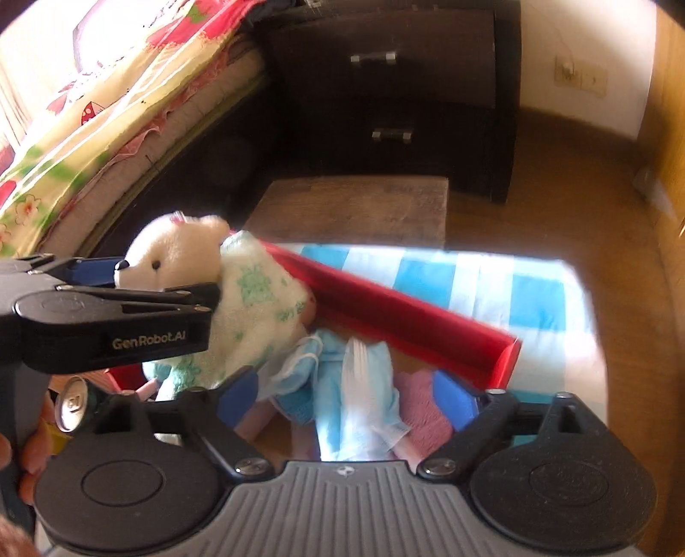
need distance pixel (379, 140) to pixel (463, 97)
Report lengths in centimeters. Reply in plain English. Somewhere around 22.7 centimetres.
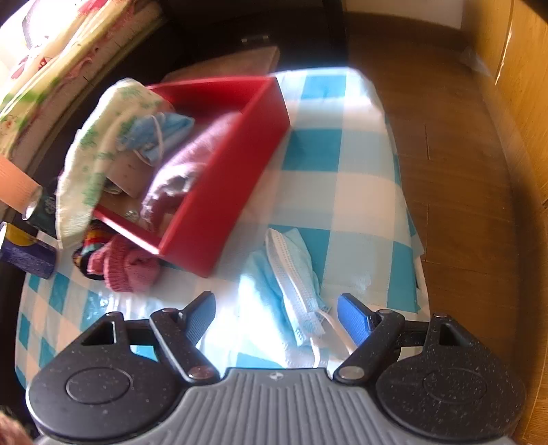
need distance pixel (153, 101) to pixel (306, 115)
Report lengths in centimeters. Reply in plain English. Somewhere around 17.9 centimetres.
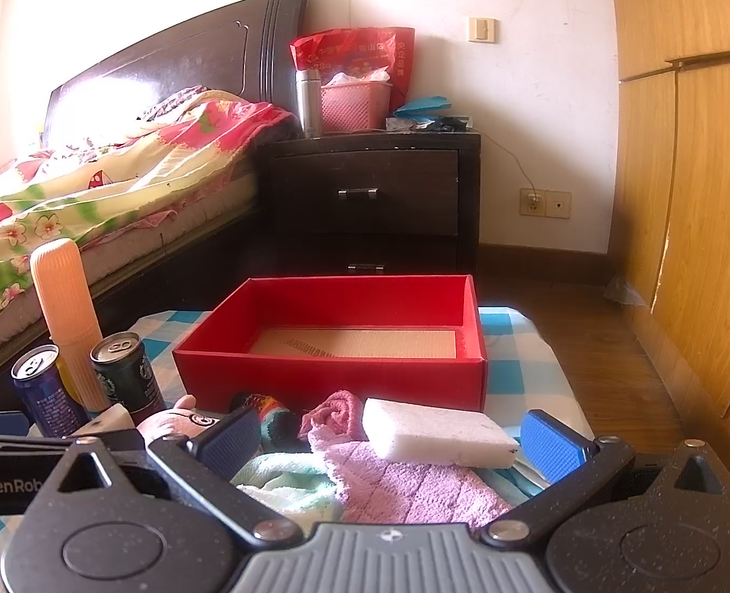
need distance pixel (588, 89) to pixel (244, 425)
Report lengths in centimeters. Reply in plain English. Somewhere around 128.4 centimetres.
